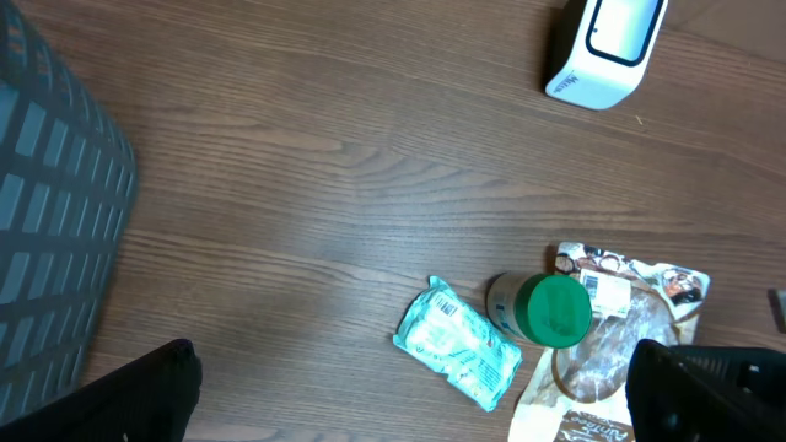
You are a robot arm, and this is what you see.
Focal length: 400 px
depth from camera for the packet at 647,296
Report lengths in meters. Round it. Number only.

0.43

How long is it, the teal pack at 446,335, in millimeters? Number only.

121

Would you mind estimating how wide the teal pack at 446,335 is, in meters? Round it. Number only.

0.07

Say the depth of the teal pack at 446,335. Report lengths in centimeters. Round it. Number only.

39

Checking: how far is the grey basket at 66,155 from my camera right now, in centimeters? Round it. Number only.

24

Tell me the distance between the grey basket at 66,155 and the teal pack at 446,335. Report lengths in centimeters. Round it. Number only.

33

